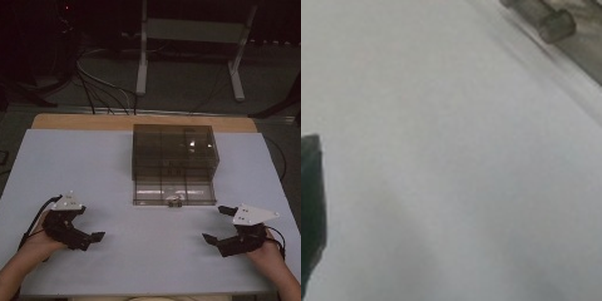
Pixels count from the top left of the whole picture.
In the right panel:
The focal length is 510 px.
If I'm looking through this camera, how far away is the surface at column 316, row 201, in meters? It's roughly 0.079 m from the lens.
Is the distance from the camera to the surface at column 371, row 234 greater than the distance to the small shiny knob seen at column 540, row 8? no
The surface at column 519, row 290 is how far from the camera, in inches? The surface at column 519, row 290 sits about 5.5 in away.
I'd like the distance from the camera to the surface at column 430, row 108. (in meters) Roughly 0.179 m.
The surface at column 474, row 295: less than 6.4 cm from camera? no
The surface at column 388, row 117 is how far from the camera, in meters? That's 0.177 m.
